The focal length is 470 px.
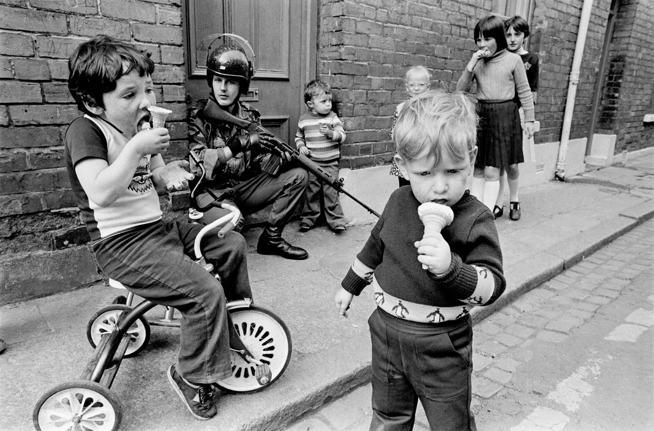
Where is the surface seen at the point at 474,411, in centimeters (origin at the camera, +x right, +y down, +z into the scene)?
(76, 101, 246)

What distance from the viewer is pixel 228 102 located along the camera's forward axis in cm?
349

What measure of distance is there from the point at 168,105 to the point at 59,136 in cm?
73

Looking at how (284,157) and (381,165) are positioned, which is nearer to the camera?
(284,157)

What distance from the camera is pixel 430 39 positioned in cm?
524

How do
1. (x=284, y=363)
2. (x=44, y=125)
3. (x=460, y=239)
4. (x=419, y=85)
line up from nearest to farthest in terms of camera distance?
(x=460, y=239) → (x=284, y=363) → (x=44, y=125) → (x=419, y=85)

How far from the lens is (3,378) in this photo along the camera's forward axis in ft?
7.55

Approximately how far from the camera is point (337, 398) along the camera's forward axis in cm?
250

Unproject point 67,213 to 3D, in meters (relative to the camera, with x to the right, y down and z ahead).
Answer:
(-1.67, -0.01, 3.06)

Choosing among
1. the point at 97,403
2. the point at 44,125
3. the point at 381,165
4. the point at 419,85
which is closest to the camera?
the point at 97,403

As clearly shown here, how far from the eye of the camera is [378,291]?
5.65ft

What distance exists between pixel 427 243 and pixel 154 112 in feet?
3.97

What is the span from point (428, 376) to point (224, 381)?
1090 mm

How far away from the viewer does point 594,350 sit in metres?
3.08

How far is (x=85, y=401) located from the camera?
1.96 m

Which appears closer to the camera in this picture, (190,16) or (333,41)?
(190,16)

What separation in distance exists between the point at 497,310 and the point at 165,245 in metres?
2.58

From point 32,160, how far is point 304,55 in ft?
8.68

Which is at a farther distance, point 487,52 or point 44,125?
point 487,52

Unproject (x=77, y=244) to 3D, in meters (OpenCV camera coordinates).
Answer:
(-1.65, 0.19, 3.14)

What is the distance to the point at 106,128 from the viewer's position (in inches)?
76.9

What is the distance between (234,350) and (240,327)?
0.38 ft

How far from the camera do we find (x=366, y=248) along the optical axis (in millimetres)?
1788
